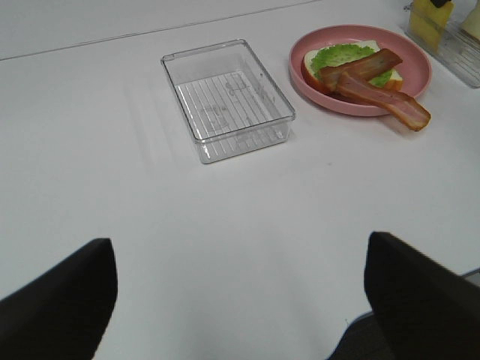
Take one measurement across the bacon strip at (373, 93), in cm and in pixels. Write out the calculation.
Real span ≈ 13.0 cm
Edges: (340, 77), (428, 121)
Span in the image = √((428 - 340)² + (121 - 77)²) = 98 px
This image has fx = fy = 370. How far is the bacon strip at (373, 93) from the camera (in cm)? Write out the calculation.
Depth = focal length × real span / span in the image = 370 × 13.0 / 98 = 49.1 cm
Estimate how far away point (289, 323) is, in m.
0.343
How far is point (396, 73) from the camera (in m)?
0.550
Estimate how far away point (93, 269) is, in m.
0.102
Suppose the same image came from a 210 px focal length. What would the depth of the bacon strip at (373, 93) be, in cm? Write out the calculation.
Depth = focal length × real span / span in the image = 210 × 13.0 / 98 = 27.9 cm
